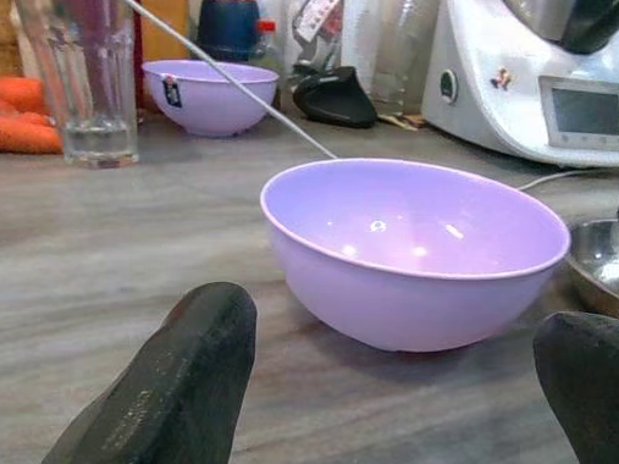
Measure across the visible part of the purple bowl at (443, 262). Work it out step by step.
Actual size: about 11.2 cm
Opposite edges: (270, 236), (548, 278)
Size in the image = sqrt((548 - 270)^2 + (278 - 236)^2) = 281 px
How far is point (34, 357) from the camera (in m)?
0.20
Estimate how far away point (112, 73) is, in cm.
38.5
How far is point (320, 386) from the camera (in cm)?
20.5
